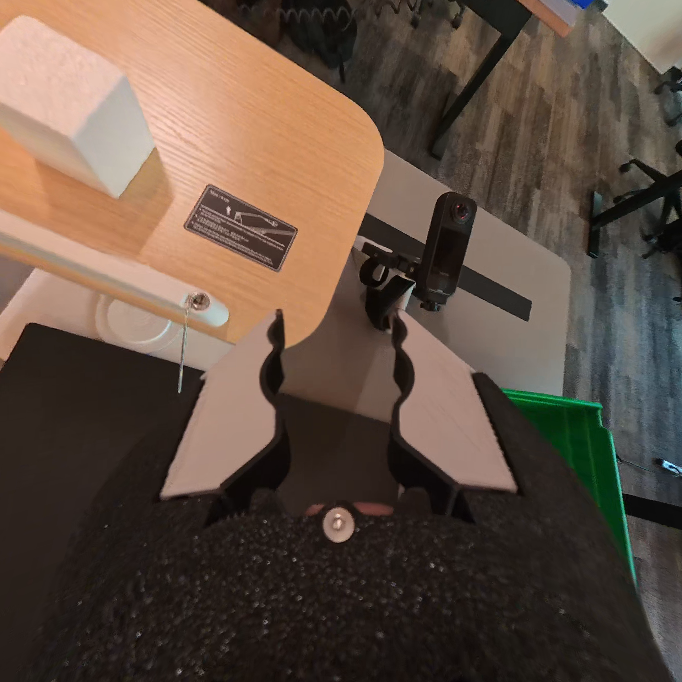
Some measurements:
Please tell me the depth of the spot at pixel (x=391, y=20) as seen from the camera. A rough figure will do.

I'd estimate 1.8m.

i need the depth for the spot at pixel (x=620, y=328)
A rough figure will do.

Its depth is about 1.9m.

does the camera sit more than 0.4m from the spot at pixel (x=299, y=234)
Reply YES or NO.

NO

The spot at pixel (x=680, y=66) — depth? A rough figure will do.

Estimated at 2.9m.

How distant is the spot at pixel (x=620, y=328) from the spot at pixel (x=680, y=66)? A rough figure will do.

The distance is about 3.4m.

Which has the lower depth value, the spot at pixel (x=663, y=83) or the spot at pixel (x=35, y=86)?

I'd say the spot at pixel (x=35, y=86).

